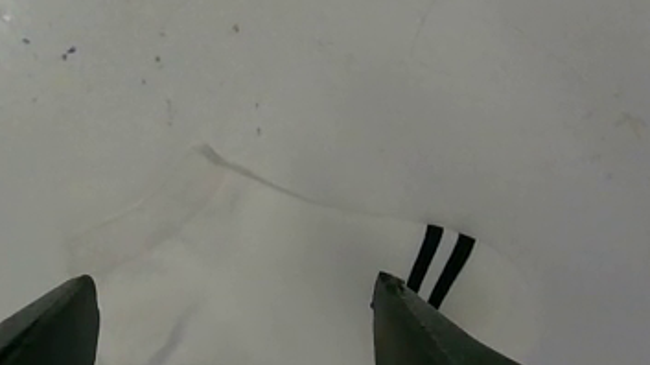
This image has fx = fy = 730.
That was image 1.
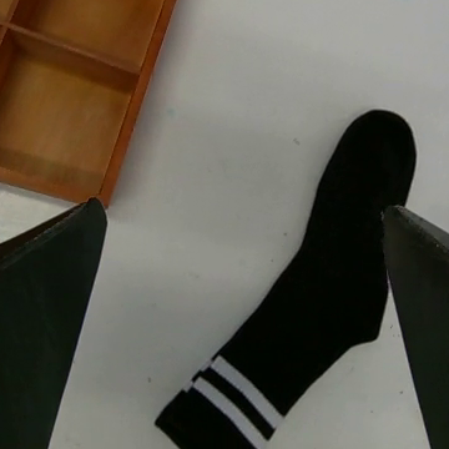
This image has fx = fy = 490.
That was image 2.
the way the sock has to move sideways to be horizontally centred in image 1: right.
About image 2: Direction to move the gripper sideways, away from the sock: left.
